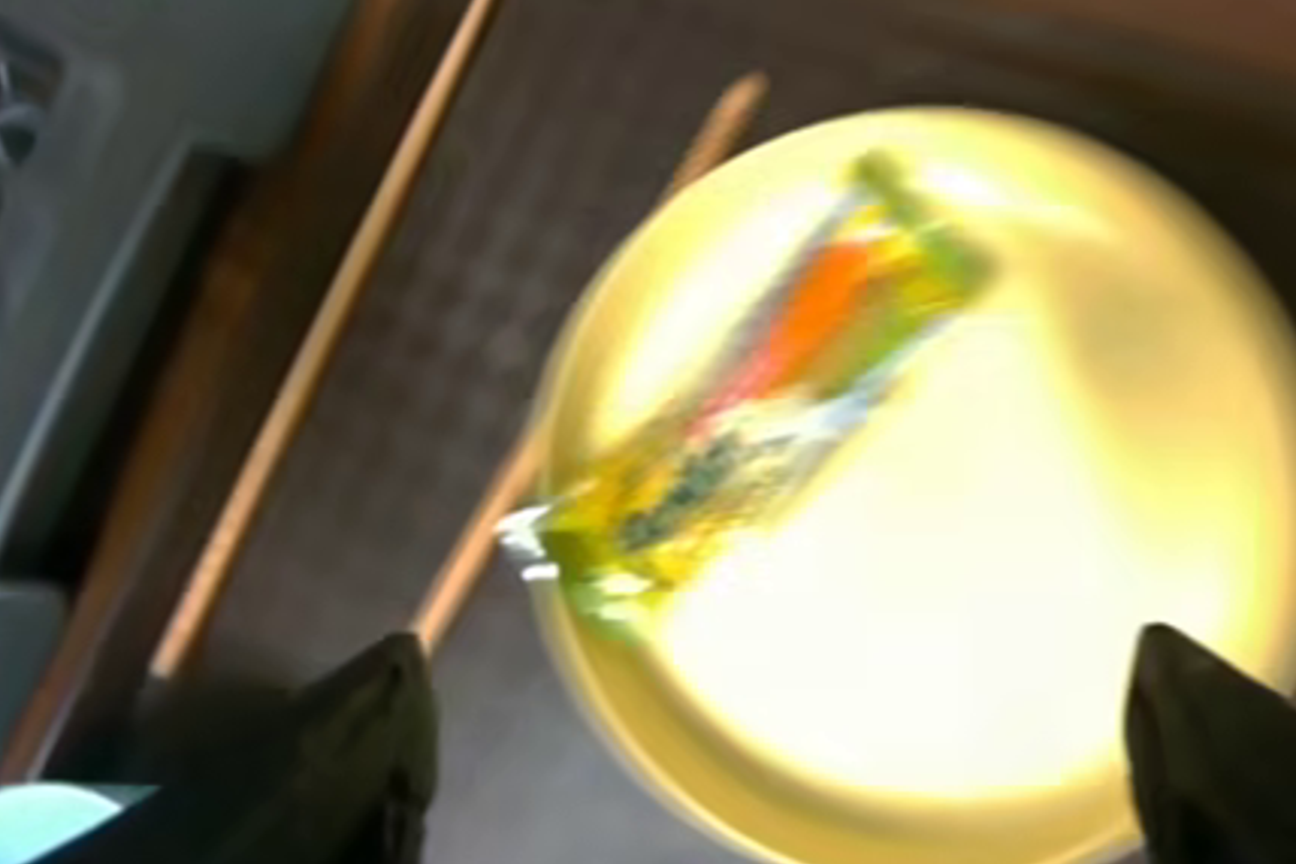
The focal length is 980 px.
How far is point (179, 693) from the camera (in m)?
0.290
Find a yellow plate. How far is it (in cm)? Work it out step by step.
Position in the image: (862, 708)
Opposite edges: (648, 784), (1197, 214)
Span in the image = sqrt((1197 - 648)**2 + (784 - 214)**2) = 791 px
Physical span ~ 19.0 cm
Depth = focal length * physical span / span in the image = 980 * 19.0 / 791 = 23.5 cm
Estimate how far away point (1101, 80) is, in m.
0.258
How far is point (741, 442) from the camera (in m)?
0.255
